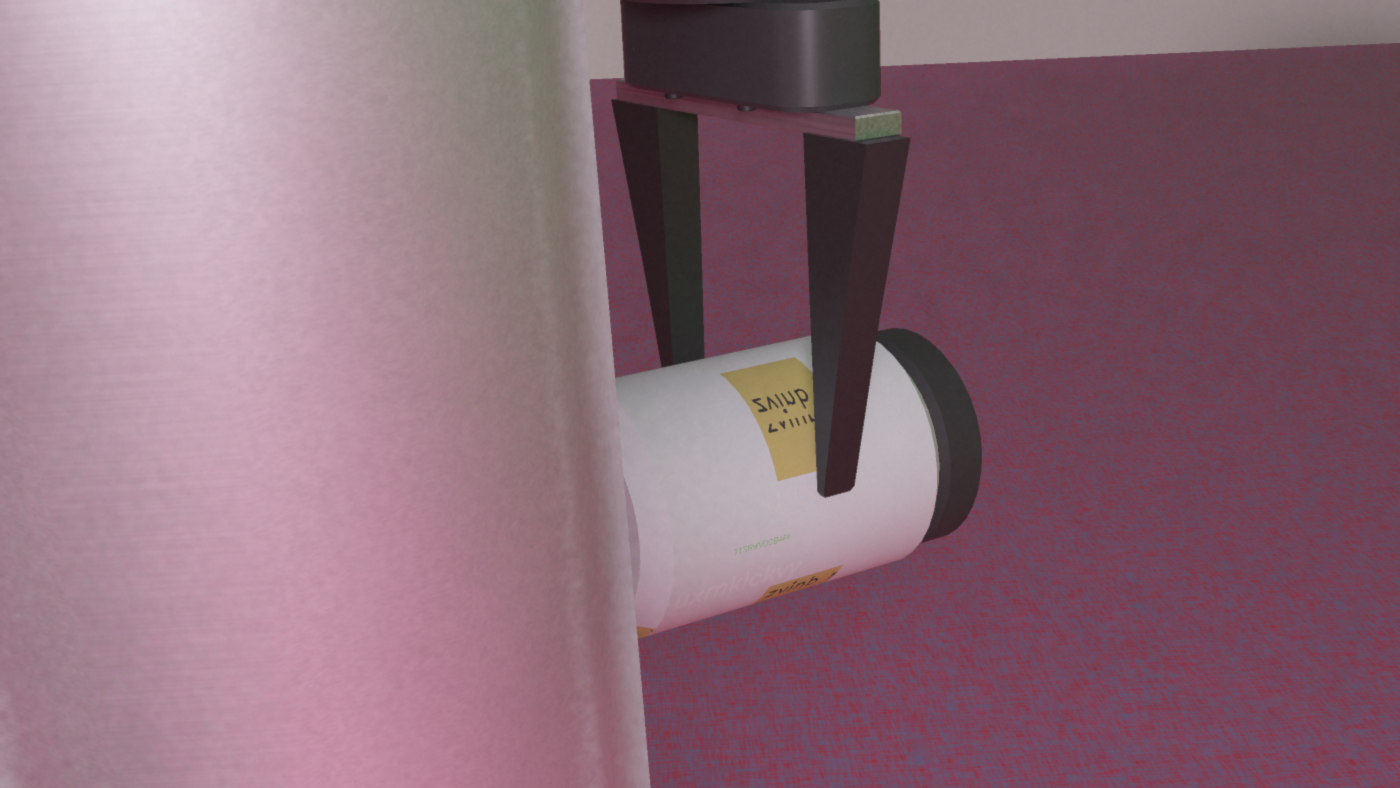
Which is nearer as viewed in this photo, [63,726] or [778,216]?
[63,726]

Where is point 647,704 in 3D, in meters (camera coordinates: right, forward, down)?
(-0.031, 1.077, 0.185)

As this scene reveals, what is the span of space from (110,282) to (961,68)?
4.169m

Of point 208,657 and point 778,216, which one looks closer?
point 208,657

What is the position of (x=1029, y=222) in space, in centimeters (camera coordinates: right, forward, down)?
(44.1, 242.1, -22.9)

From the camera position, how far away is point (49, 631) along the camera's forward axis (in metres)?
0.120

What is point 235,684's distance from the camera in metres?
0.120

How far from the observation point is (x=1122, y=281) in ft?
6.807

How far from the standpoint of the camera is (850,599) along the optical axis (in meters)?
1.218

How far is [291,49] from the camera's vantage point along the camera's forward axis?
10.5cm

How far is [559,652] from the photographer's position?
13.4 cm

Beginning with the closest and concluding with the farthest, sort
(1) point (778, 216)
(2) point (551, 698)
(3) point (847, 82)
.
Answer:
(2) point (551, 698), (3) point (847, 82), (1) point (778, 216)

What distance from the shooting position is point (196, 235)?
106 millimetres

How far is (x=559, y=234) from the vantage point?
125 millimetres

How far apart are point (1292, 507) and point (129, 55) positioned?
134.4 centimetres

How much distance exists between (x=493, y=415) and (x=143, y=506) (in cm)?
2.3

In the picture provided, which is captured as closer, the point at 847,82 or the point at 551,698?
the point at 551,698

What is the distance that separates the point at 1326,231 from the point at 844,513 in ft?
6.531

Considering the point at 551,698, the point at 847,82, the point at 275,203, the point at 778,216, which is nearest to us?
the point at 275,203

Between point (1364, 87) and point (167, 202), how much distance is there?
3789 mm

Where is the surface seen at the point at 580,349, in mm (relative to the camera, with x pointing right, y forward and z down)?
(-9, 131, -3)

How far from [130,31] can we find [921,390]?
1.322 ft

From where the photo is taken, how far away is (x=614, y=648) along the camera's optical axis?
144 millimetres
